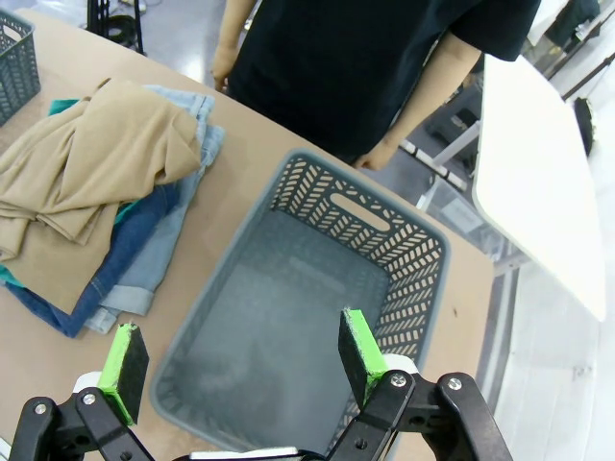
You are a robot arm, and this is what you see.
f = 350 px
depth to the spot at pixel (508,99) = 944 millimetres
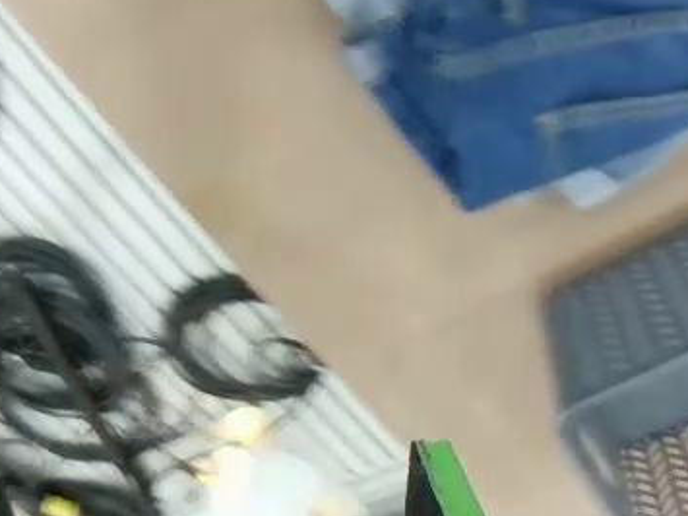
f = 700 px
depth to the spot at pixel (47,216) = 667 millimetres
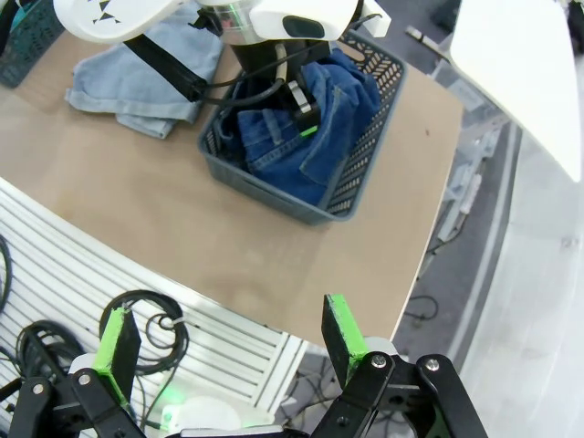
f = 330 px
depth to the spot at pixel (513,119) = 713 millimetres
